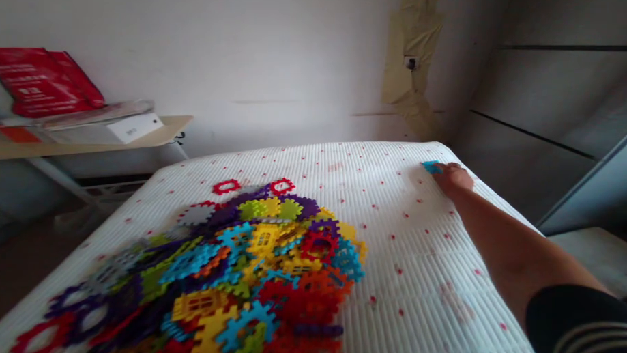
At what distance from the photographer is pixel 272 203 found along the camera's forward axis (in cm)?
46.9

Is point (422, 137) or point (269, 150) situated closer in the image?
point (269, 150)

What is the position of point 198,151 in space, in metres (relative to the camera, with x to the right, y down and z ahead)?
(-0.681, -0.216, 1.425)

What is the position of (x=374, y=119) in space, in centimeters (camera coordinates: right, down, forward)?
(40.5, -49.6, 132.3)

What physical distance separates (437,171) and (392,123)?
97.4cm

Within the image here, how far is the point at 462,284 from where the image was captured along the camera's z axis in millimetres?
322

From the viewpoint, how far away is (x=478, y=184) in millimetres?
468

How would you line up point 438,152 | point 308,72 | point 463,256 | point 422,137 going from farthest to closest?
1. point 422,137
2. point 308,72
3. point 438,152
4. point 463,256

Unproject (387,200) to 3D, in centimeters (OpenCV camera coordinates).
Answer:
(16.5, 7.0, 47.5)

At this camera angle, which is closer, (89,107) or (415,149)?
(415,149)

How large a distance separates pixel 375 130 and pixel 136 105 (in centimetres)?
129.3

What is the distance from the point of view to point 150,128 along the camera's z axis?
113.9 centimetres

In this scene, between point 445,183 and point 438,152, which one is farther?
point 438,152

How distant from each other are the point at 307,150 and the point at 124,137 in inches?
34.66

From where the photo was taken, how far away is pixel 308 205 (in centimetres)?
47.0

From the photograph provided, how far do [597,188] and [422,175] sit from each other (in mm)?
740

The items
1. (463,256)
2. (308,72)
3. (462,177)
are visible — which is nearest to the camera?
(463,256)

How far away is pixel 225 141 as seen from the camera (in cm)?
145.2

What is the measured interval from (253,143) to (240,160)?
0.856m

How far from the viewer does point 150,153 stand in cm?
146.9

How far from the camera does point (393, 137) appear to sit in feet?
4.592

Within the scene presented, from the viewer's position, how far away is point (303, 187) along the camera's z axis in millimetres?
539

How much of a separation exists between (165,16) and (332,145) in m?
1.275
